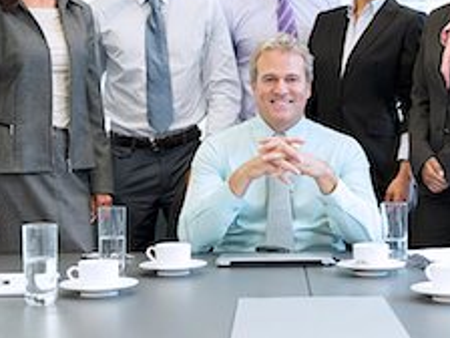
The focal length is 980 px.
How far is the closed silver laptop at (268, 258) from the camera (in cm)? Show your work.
Opposite edges: (214, 260), (336, 259)
Physical size ≈ 29.2 cm
Size in the image = √((336 - 214)² + (260 - 259)²) = 122 px
Depth = focal length × physical size / size in the image = 980 × 29.2 / 122 = 234.6 cm
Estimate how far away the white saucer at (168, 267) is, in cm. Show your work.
Opposite edges: (139, 268), (207, 265)
Physical size ≈ 15.6 cm
Size in the image = √((207 - 139)² + (268 - 265)²) = 68 px
Depth = focal length × physical size / size in the image = 980 × 15.6 / 68 = 224.8 cm
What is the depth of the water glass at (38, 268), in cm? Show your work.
Opposite edges: (39, 222), (42, 305)
Physical size ≈ 15.9 cm
Size in the image = √((42 - 39)² + (305 - 222)²) = 83 px
Depth = focal length × physical size / size in the image = 980 × 15.9 / 83 = 187.7 cm
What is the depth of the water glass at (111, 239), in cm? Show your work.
Opposite edges: (120, 205), (121, 274)
Physical size ≈ 16.0 cm
Size in the image = √((121 - 120)² + (274 - 205)²) = 69 px
Depth = focal length × physical size / size in the image = 980 × 16.0 / 69 = 227.2 cm
